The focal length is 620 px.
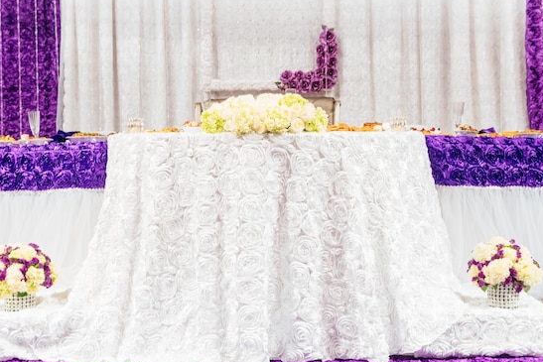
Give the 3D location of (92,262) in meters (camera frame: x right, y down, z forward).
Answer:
(-0.69, 0.32, 2.38)

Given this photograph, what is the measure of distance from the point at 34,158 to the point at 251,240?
141cm

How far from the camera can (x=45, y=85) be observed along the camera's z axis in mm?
5848

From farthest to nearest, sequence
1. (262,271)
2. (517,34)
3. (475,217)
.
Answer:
(517,34), (475,217), (262,271)

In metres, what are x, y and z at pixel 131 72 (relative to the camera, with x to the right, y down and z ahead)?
(-1.35, -1.05, 5.95)

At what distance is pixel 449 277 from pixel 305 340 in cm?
72

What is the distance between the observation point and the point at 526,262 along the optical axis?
2350mm

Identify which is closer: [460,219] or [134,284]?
[134,284]

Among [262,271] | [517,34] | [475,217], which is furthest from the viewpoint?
[517,34]

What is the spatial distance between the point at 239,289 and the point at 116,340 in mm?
492

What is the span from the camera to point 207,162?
2247 millimetres

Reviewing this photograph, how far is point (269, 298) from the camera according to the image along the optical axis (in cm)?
220

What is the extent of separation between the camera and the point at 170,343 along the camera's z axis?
7.28 ft

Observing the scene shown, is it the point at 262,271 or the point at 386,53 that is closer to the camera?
the point at 262,271

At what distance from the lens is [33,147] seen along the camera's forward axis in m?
3.04

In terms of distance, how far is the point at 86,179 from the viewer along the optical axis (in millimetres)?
3002

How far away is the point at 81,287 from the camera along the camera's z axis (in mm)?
2389

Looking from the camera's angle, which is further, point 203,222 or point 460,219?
point 460,219

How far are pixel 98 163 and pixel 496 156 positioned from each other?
6.39 feet

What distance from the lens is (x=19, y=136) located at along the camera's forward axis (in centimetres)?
577

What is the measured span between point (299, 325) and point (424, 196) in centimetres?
76

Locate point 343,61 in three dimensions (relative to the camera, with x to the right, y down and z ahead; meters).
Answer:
(0.71, -1.16, 6.04)

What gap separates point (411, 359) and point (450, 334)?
0.17 m
